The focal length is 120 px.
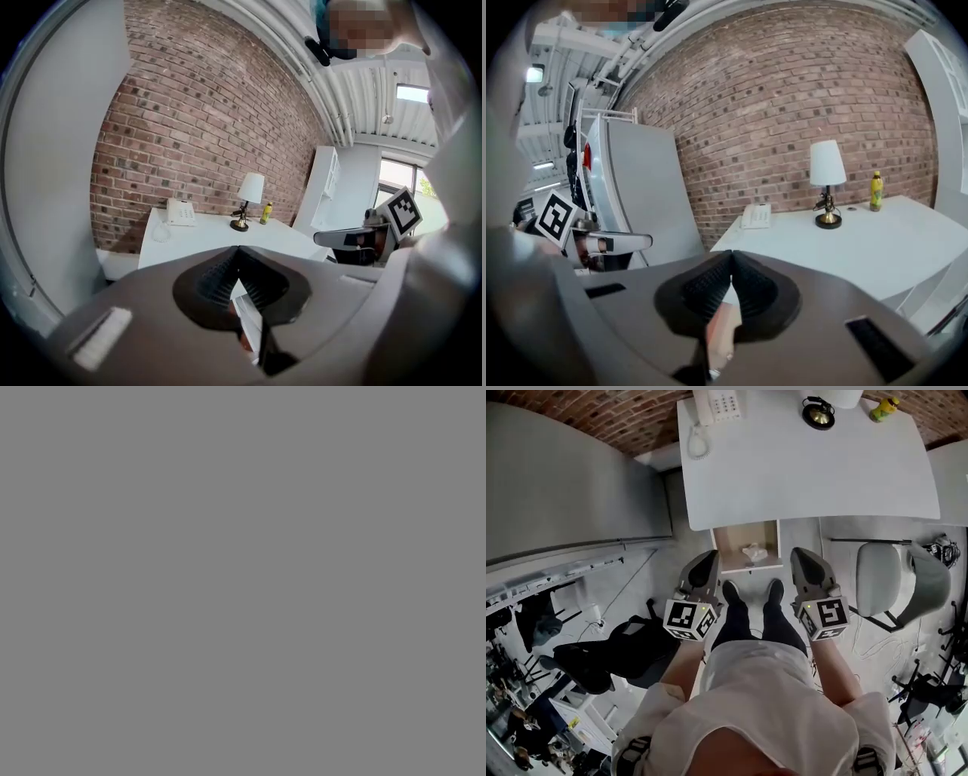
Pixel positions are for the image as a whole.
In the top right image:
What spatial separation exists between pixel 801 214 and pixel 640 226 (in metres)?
0.93

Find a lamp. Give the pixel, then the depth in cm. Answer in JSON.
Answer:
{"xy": [827, 180], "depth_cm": 38.9}

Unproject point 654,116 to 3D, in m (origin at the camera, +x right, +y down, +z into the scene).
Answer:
(-0.730, -0.752, 1.002)

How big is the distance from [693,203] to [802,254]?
35.14 inches

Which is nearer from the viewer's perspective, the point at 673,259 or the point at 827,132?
the point at 827,132

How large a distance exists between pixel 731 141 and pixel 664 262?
89.2cm

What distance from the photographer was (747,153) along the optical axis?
2.497ft

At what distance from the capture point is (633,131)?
575mm

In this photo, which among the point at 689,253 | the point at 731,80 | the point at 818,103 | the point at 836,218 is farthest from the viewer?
the point at 689,253

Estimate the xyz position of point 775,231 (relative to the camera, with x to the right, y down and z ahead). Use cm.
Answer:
(24.8, 19.8, 58.2)

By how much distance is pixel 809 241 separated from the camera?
0.42m

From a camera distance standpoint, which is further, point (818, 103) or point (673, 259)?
point (673, 259)

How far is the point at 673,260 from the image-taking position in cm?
73.4

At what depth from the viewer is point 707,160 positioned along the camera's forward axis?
88.5cm

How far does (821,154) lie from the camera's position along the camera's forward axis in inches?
15.62

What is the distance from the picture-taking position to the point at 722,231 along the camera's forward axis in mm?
996

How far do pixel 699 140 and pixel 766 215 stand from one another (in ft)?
2.35

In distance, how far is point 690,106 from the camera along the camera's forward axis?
2.730 ft
